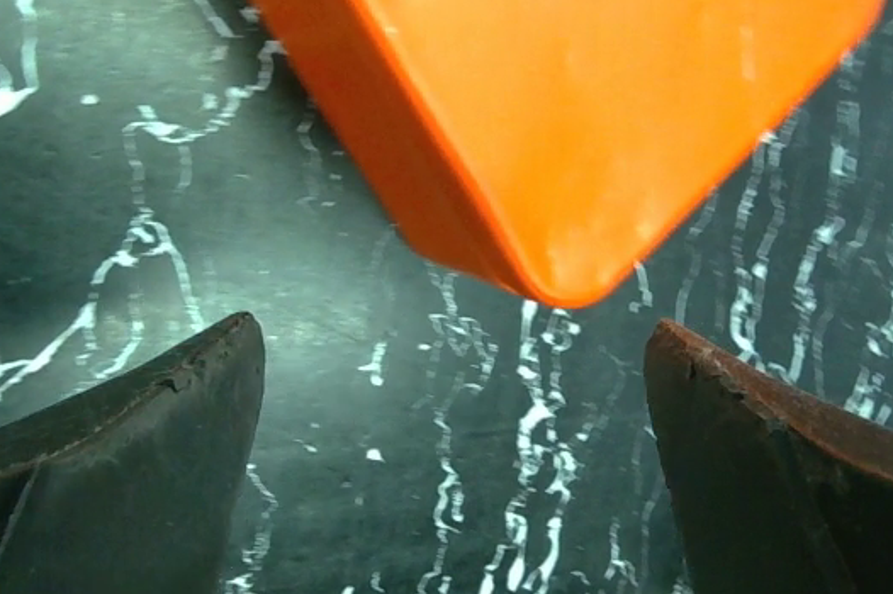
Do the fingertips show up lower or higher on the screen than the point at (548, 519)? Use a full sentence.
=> In the picture, the fingertips appear higher than the point at (548, 519).
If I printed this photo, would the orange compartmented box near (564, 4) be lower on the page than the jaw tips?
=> No.
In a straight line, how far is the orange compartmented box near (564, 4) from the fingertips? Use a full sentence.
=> The gap from the gripper tips to the orange compartmented box is around 9.7 centimetres.
